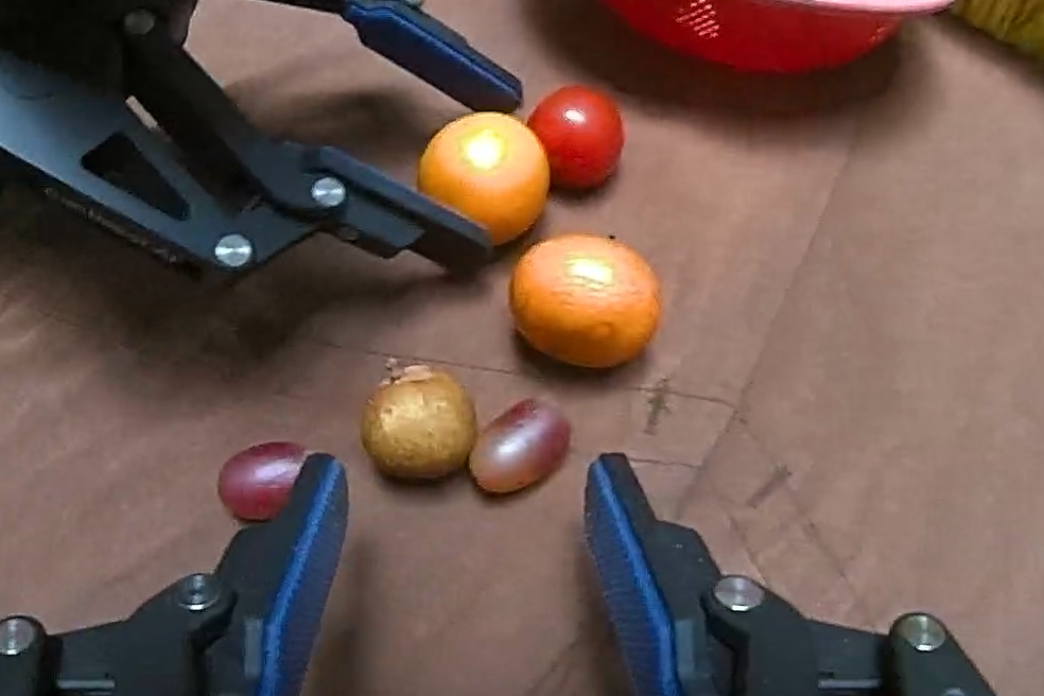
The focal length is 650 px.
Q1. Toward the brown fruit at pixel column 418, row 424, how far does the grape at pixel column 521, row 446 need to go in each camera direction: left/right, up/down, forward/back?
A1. 0.9 inches to the left, 0.2 inches up and 0.2 inches back

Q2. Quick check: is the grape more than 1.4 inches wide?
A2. no

